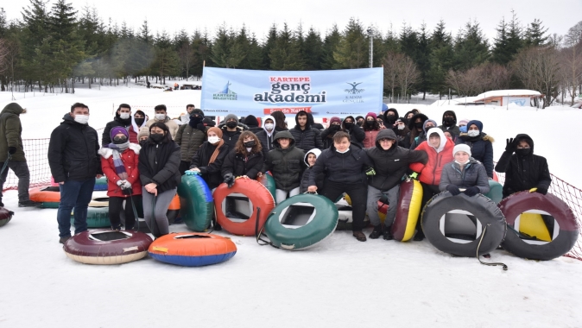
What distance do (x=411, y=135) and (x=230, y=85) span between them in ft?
16.0

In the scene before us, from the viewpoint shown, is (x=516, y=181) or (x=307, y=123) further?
(x=307, y=123)

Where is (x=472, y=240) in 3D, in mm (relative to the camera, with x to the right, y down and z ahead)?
(2125, 893, 4629)

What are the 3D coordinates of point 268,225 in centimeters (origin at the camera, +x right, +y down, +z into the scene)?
(-29, 79, 505)

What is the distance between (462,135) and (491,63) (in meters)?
40.7

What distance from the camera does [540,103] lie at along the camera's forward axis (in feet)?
115

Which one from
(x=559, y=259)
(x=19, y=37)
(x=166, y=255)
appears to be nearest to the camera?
(x=166, y=255)

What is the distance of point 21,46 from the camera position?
126 feet

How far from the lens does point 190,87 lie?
46.1 meters

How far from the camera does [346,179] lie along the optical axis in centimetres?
550

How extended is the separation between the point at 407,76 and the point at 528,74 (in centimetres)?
991

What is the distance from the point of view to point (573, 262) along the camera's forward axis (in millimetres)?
4766

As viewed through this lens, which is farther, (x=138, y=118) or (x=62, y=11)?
(x=62, y=11)

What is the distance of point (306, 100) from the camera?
10.1 m

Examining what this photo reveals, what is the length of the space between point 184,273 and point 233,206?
1.88 m

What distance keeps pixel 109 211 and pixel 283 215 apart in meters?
2.19

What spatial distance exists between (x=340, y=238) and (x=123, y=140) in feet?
10.2

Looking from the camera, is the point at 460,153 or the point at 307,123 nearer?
the point at 460,153

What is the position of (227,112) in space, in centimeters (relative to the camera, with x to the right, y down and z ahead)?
(-159, -129, 992)

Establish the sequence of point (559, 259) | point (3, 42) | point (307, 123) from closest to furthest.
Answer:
point (559, 259)
point (307, 123)
point (3, 42)

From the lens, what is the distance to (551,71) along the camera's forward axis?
3098 cm

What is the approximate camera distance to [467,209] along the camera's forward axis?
4.68 meters

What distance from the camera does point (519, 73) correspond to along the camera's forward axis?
3600 centimetres
